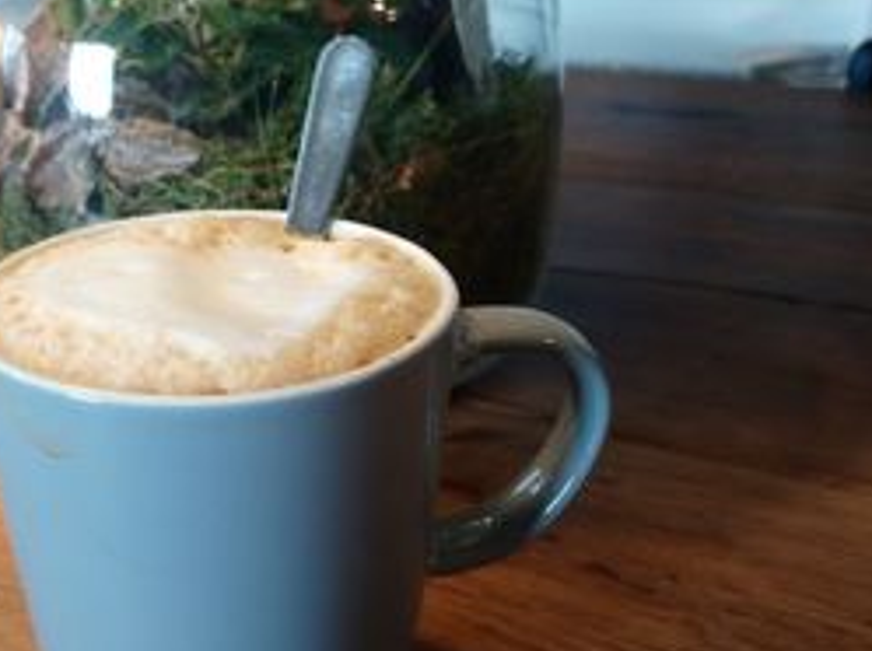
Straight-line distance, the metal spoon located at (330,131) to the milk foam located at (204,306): 2.0 inches.
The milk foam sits 10.0 inches from the camera.
